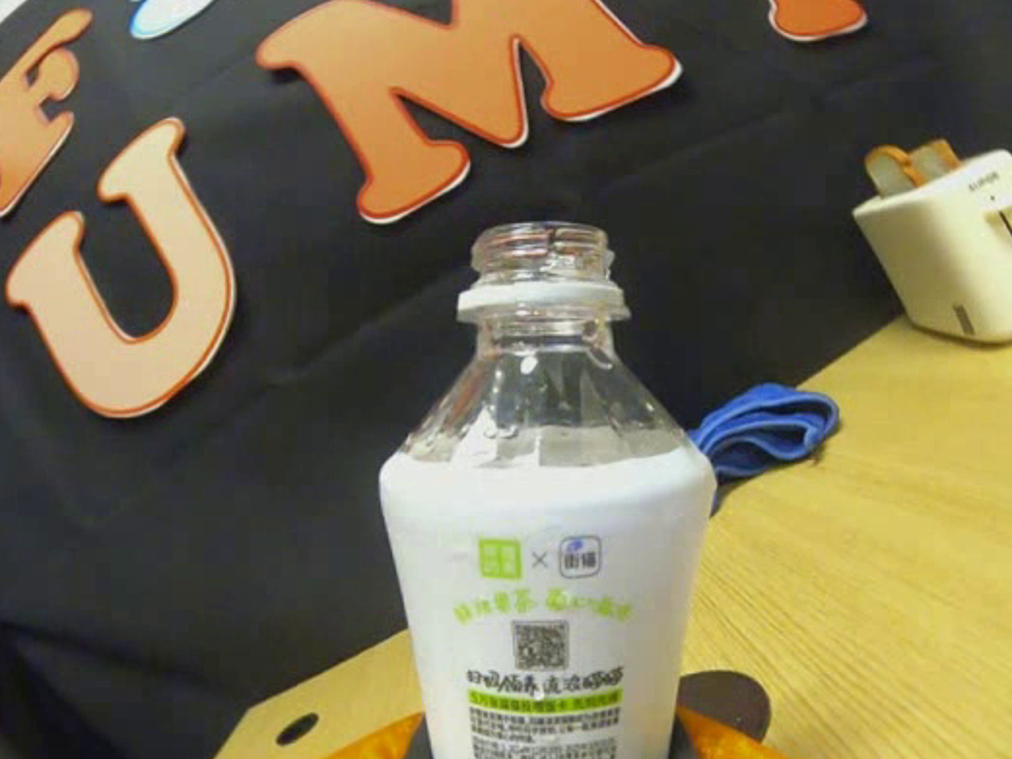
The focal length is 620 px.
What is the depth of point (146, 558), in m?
0.559
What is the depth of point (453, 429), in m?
0.093
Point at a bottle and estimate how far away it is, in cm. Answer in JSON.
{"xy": [550, 484], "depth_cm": 8.3}
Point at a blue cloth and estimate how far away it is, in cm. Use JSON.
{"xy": [766, 431], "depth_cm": 44.7}
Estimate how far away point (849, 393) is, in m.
0.495
